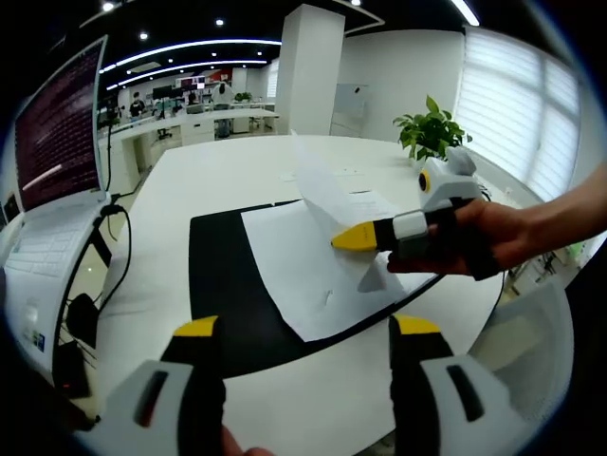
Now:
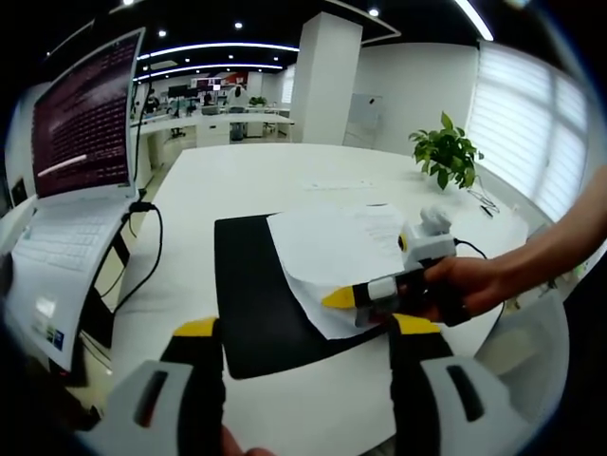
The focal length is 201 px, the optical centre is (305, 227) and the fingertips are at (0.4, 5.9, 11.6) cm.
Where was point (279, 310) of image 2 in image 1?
[263, 306]
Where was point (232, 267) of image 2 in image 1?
[206, 264]
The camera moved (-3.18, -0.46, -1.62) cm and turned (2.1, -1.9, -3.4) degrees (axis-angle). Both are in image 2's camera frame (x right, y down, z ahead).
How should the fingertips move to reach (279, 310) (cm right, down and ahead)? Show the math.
Same point in image 1: (263, 306)
Lens distortion: too large to triangulate
Depth ≈ 25.9 cm
Right of the camera ≈ -3.6 cm
Down from the camera ≈ 11.4 cm
From the fingertips = (right, down, depth) − fingertips = (-3.6, 11.4, 25.9) − (0.4, 5.9, 11.6) = (-4.0, 5.5, 14.3) cm
Between the fingers? no
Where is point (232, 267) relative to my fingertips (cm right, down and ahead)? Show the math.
Same point in image 1: (206, 264)
Lens distortion: too large to triangulate
Depth ≈ 30.9 cm
Right of the camera ≈ -11.9 cm
Down from the camera ≈ 6.5 cm
From the fingertips = (right, down, depth) − fingertips = (-11.9, 6.5, 30.9) − (0.4, 5.9, 11.6) = (-12.3, 0.6, 19.3) cm
Between the fingers? no
